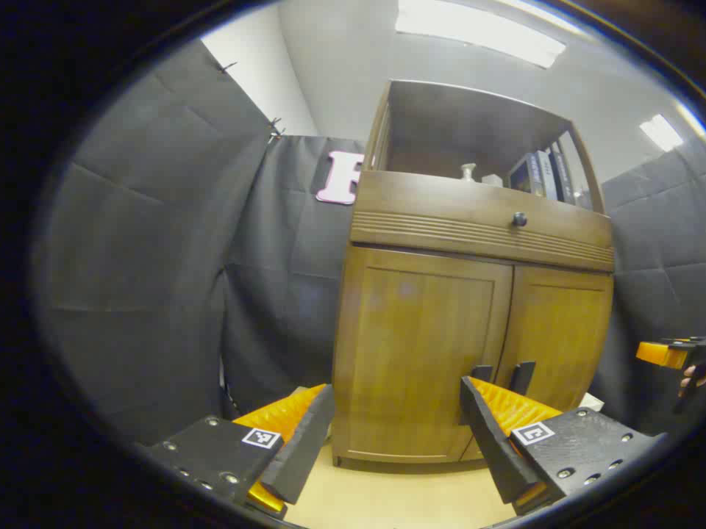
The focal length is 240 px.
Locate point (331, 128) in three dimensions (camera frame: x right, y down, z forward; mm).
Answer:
(-324, -1777, 2296)

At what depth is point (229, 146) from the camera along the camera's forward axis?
93.2cm

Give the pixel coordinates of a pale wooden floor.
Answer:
(401, 492)

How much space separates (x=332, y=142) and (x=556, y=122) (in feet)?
3.71

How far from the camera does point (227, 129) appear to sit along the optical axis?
34.96 inches

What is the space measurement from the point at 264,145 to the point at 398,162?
87.7 cm

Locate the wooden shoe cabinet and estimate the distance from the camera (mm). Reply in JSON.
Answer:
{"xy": [473, 220], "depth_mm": 336}

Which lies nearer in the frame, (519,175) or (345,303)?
(345,303)

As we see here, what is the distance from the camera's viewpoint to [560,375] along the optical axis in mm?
267

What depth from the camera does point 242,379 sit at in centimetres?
93.9

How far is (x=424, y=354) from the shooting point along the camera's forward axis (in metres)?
0.32

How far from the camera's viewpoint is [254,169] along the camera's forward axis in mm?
1123

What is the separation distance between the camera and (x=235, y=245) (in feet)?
3.40

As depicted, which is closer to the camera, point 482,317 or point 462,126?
point 482,317

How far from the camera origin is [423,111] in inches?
24.20

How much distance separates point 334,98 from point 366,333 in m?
2.63

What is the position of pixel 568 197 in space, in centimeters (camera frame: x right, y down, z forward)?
(56.3, -21.6, 40.4)

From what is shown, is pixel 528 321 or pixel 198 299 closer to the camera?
pixel 528 321

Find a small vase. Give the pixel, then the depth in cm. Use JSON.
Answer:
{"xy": [467, 172], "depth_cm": 56.4}

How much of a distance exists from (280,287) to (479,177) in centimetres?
95.2
